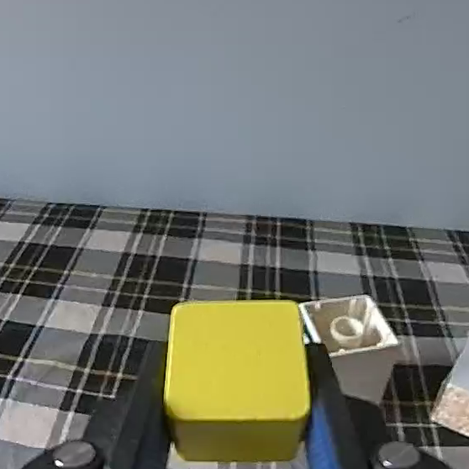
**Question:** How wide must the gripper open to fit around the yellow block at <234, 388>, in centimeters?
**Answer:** 2.8 centimeters.

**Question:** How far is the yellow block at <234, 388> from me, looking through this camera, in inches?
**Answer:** 3.8 inches.

